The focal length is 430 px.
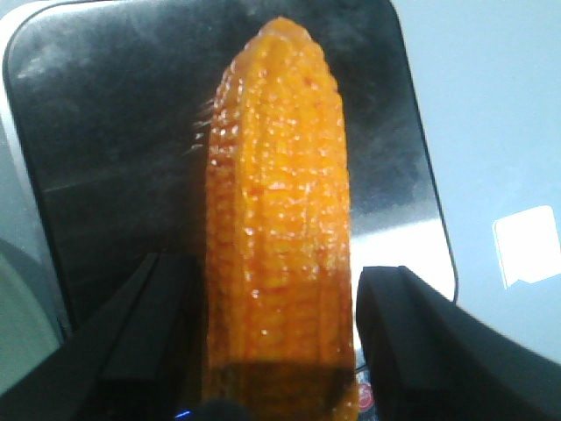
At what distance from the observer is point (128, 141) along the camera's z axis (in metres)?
0.132

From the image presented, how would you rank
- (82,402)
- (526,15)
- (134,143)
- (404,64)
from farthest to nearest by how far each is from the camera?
(526,15) → (404,64) → (134,143) → (82,402)

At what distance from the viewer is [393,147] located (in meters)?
0.163

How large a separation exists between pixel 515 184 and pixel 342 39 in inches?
5.34

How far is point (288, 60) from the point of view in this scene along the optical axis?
0.382 ft

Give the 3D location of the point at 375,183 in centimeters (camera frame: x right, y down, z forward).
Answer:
(3.5, -0.3, 16.0)

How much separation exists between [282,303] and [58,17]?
0.104 metres

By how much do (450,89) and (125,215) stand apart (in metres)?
0.168

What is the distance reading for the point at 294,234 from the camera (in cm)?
10.7

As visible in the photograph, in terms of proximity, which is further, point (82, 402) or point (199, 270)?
point (199, 270)

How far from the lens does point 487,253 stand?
0.222m

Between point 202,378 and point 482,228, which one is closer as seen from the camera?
point 202,378

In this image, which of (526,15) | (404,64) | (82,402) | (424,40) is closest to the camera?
(82,402)

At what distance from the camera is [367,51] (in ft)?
0.526

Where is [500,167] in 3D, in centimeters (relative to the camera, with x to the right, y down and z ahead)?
(11.5, -1.3, 22.7)

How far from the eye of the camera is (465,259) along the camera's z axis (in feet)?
0.714

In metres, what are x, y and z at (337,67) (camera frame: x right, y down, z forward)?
(0.021, -0.045, 0.156)

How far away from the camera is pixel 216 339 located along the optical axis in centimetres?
10.6

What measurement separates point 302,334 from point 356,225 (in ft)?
0.204

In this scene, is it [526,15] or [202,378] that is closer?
[202,378]

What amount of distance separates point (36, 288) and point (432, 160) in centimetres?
17.6

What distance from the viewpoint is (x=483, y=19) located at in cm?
22.6

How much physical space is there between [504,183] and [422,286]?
0.158 metres
